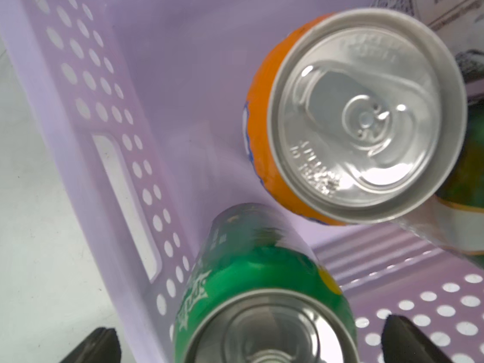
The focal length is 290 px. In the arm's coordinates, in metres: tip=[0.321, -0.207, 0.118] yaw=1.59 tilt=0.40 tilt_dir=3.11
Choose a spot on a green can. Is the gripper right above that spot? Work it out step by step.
Green can: pixel (266, 361)
Where the gripper would land: (230, 336)
Offset right in the picture ≈ 0.010 m
Offset up in the picture ≈ 0.001 m
Picture right, in the arm's axes = (cos(yaw), sin(yaw)) = (cos(1.59), sin(1.59)) = (-0.019, 1.000)
Picture up, in the arm's axes = (-sin(yaw), cos(yaw)) = (-1.000, -0.019)
Move = offset right × picture right + offset up × picture up = 0.010 × (-0.019, 1.000) + 0.001 × (-1.000, -0.019) = (-0.001, 0.010) m
Target = tip + move = (0.321, -0.207) + (-0.001, 0.010) = (0.320, -0.197) m
Distance to move = √((-0.001)² + 0.010²) = 0.010 m
Lined up (within 0.02 m)? 0.010 < 0.02, so yes
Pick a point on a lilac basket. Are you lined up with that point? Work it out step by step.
Lilac basket: pixel (83, 61)
Where the gripper would land: (230, 336)
Offset right in the picture ≈ -0.067 m
Offset up in the picture ≈ 0.096 m
Picture right, in the arm's axes = (cos(yaw), sin(yaw)) = (cos(1.59), sin(1.59)) = (-0.019, 1.000)
Picture up, in the arm's axes = (-sin(yaw), cos(yaw)) = (-1.000, -0.019)
Move = offset right × picture right + offset up × picture up = -0.067 × (-0.019, 1.000) + 0.096 × (-1.000, -0.019) = (-0.095, -0.069) m
Target = tip + move = (0.321, -0.207) + (-0.095, -0.069) = (0.226, -0.276) m
Distance to move = √((-0.095)² + (-0.069)²) = 0.117 m
Lined up (within 0.02 m)? 0.117 ≥ 0.02, so no
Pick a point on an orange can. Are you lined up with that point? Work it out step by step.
Orange can: pixel (365, 114)
Where the gripper would land: (230, 336)
Offset right in the picture ≈ 0.037 m
Offset up in the picture ≈ 0.066 m
Picture right, in the arm's axes = (cos(yaw), sin(yaw)) = (cos(1.59), sin(1.59)) = (-0.019, 1.000)
Picture up, in the arm's axes = (-sin(yaw), cos(yaw)) = (-1.000, -0.019)
Move = offset right × picture right + offset up × picture up = 0.037 × (-0.019, 1.000) + 0.066 × (-1.000, -0.019) = (-0.067, 0.036) m
Target = tip + move = (0.321, -0.207) + (-0.067, 0.036) = (0.254, -0.171) m
Distance to move = √((-0.067)² + 0.036²) = 0.076 m
Lined up (within 0.02 m)? 0.076 ≥ 0.02, so no
